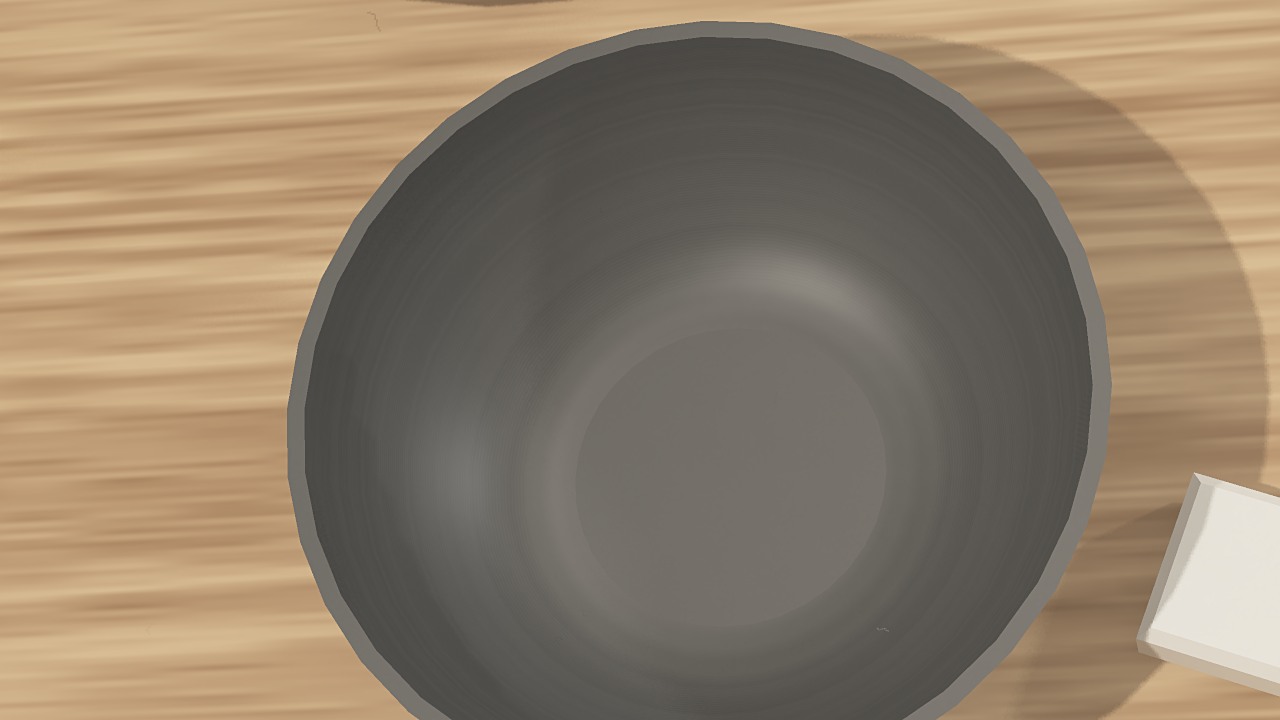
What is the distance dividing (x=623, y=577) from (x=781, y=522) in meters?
0.029

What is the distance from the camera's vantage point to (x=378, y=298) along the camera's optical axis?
56.8 cm

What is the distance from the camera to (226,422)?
60.1 centimetres

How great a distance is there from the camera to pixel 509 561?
573 millimetres

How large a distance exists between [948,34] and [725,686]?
0.418ft

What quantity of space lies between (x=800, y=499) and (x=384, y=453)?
0.071m

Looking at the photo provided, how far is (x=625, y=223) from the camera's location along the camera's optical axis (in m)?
0.585

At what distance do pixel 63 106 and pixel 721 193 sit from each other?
5.26 inches

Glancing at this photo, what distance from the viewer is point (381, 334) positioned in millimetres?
569

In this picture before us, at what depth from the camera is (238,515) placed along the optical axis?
0.594 metres

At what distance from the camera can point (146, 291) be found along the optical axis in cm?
61.4

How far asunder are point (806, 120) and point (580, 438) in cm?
6.8

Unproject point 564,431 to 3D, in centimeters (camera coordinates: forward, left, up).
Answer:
(58.3, 1.3, -1.2)

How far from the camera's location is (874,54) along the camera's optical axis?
555 mm

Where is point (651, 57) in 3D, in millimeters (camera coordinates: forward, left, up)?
(566, -2, 51)

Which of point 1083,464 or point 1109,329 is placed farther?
point 1109,329

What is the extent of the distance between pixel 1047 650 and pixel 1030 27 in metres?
0.116

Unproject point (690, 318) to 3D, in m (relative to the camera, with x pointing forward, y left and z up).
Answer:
(0.587, -0.009, 0.007)

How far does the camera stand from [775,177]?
0.579 metres

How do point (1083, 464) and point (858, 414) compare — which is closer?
point (1083, 464)
